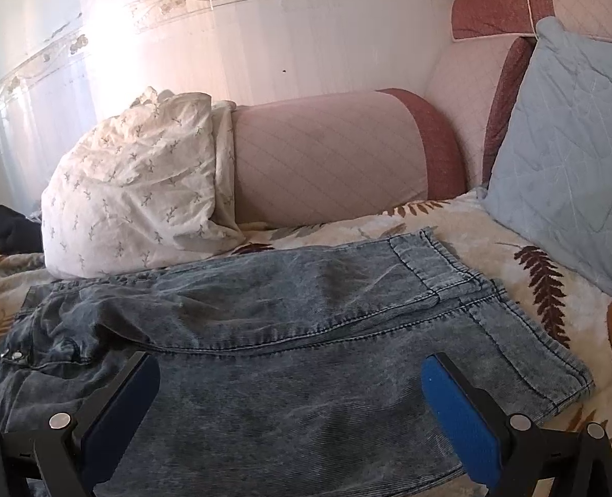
- Which of the surface at (x=511, y=235) or the stitched hems at (x=535, y=336) is the shorter distance from the camera?
- the stitched hems at (x=535, y=336)
- Which of the pants at (x=289, y=357) or the surface at (x=415, y=34) is the shorter distance from the camera?
- the pants at (x=289, y=357)
- Which of the surface at (x=411, y=185) or the surface at (x=361, y=457) is the shorter distance from the camera?
- the surface at (x=361, y=457)
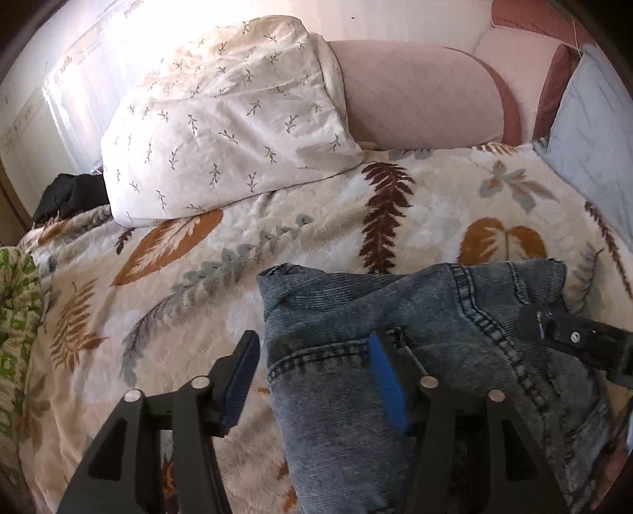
- Which of the surface at (x=296, y=387) or the white leaf-print pillow at (x=221, y=118) is the shorter distance from the camera?
- the surface at (x=296, y=387)
- Which of the folded blue jeans at (x=415, y=344) or the pink bolster at (x=415, y=95) is the shorter distance from the camera?
- the folded blue jeans
- Which of the surface at (x=169, y=354) or the surface at (x=188, y=207) is the shorter distance from the camera?
- the surface at (x=169, y=354)
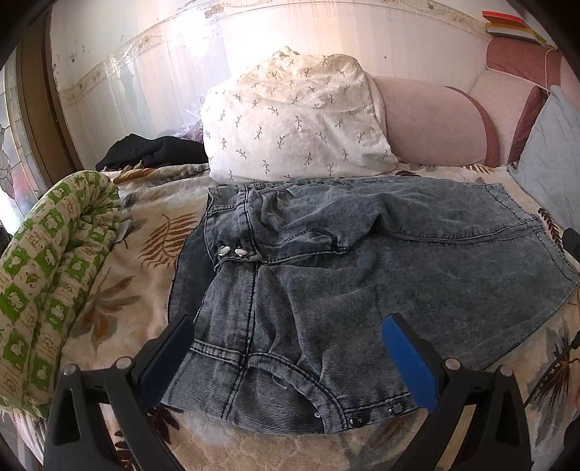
- Which of the white leaf-print pillow at (x=294, y=118) or the surface at (x=435, y=277) is the shorter distance from the camera?
- the surface at (x=435, y=277)
- Which of the pink quilted bolster at (x=433, y=125) or the bedspread at (x=143, y=254) is the shorter distance from the camera?
- the bedspread
- Which of the surface at (x=429, y=306) or the surface at (x=159, y=227) is the shorter distance from the camera?
- the surface at (x=429, y=306)
